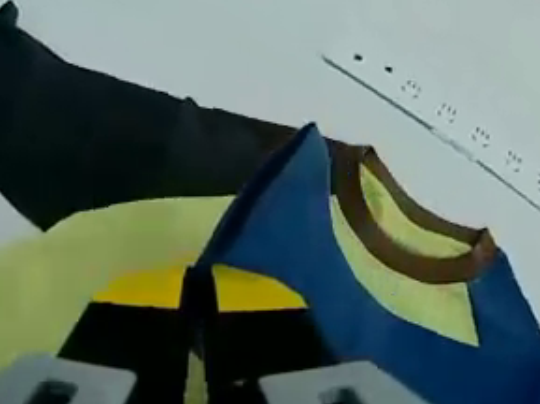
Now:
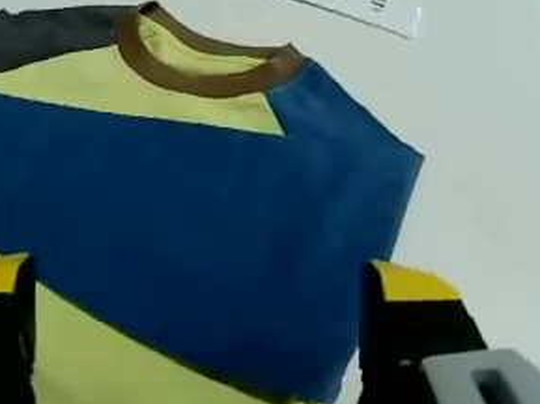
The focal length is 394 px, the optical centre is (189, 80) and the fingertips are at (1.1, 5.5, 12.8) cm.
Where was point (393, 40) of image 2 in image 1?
out of view
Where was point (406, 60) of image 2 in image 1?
out of view
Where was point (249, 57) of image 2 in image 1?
[456, 239]
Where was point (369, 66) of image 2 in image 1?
[533, 252]
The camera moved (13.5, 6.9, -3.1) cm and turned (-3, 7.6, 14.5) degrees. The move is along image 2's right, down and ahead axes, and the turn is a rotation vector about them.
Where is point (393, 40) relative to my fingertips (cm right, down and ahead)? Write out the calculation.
In image 1: out of view, so can't triangulate
Depth by eye ≈ 28.7 cm
Right of the camera ≈ 16.5 cm
Down from the camera ≈ -3.3 cm
From the fingertips = (right, down, depth) - fingertips = (16.5, -3.3, 28.7) - (1.1, 5.5, 12.8) = (15.4, -8.8, 15.9) cm
Is that point where the fingertips would close? no
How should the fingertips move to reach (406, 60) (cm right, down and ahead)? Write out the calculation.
In image 1: out of view, so can't triangulate
Depth by eye ≈ 27.0 cm
Right of the camera ≈ 16.7 cm
Down from the camera ≈ -1.5 cm
From the fingertips = (right, down, depth) - fingertips = (16.7, -1.5, 27.0) - (1.1, 5.5, 12.8) = (15.6, -7.0, 14.2) cm
Is that point where the fingertips would close? no
